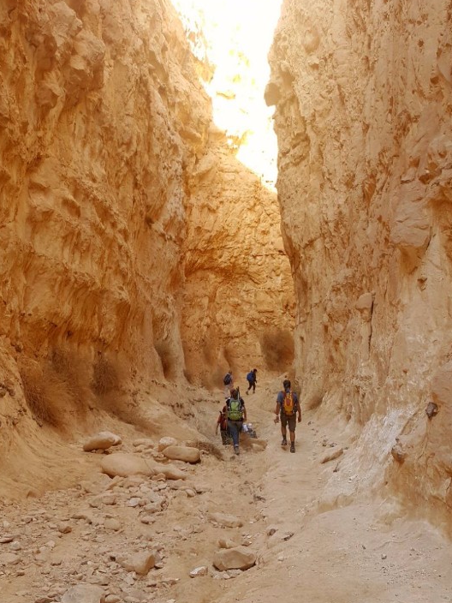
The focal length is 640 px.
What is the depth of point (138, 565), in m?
5.793
